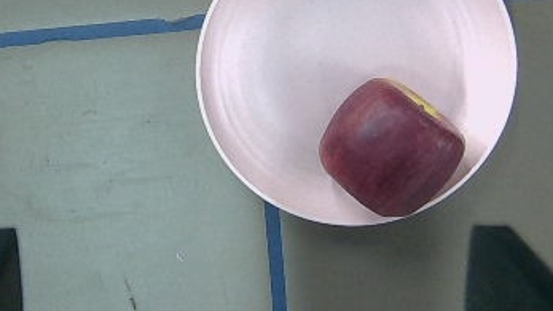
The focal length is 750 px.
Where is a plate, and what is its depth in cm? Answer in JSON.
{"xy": [301, 53], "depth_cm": 47.9}
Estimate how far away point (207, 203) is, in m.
0.505
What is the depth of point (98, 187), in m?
0.508
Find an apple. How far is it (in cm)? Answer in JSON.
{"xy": [389, 149], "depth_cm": 41.2}
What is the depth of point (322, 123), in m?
0.485
